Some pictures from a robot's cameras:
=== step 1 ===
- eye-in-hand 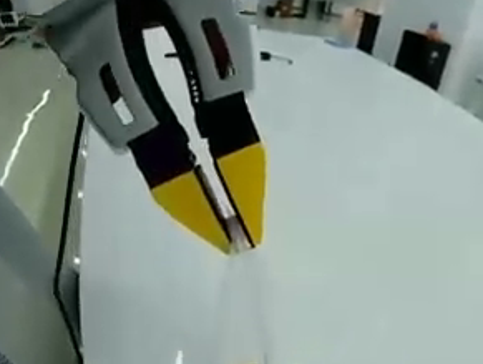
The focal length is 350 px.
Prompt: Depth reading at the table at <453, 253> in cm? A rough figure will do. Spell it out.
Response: forty-one centimetres

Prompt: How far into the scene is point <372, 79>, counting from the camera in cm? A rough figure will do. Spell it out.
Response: one hundred fourteen centimetres

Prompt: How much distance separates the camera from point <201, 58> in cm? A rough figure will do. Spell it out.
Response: fourteen centimetres

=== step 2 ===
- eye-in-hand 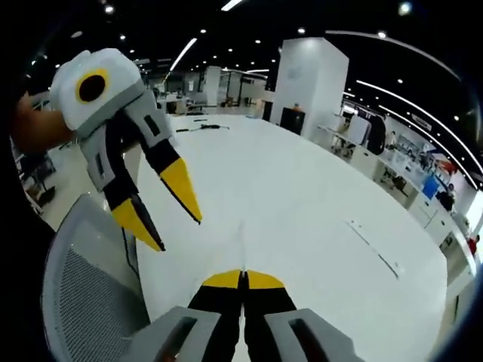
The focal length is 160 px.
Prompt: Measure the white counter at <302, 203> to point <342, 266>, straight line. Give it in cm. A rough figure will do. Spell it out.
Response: twenty-four centimetres

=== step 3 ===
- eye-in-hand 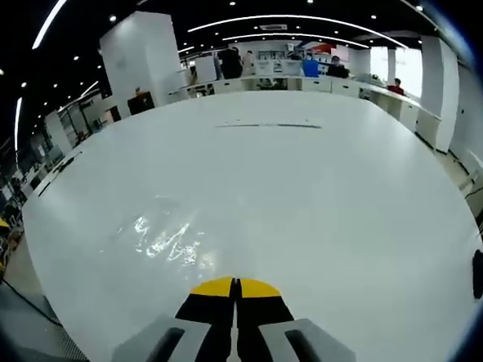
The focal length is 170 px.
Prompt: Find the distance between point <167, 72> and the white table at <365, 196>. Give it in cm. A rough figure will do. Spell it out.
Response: three hundred eleven centimetres

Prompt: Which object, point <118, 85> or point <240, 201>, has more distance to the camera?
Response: point <118, 85>

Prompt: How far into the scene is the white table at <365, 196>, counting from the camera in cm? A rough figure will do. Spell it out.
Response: twenty-one centimetres

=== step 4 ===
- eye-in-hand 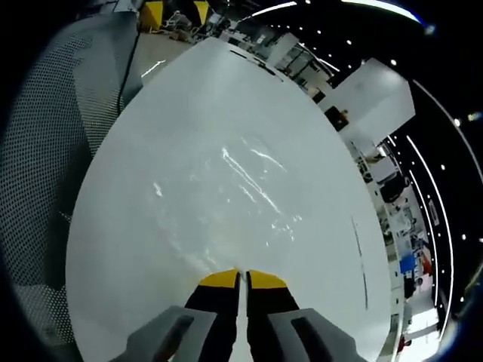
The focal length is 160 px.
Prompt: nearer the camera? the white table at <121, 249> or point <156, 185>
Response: the white table at <121, 249>

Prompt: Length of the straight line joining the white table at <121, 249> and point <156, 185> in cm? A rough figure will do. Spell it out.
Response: seven centimetres

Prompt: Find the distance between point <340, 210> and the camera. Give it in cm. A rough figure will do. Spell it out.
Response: thirty-seven centimetres

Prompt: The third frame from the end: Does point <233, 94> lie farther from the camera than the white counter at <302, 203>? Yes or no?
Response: yes

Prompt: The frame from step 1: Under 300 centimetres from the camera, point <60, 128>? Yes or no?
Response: yes

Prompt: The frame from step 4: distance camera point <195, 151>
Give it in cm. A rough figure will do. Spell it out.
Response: nineteen centimetres

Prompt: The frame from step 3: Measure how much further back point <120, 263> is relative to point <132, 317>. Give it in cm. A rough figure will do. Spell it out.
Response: six centimetres

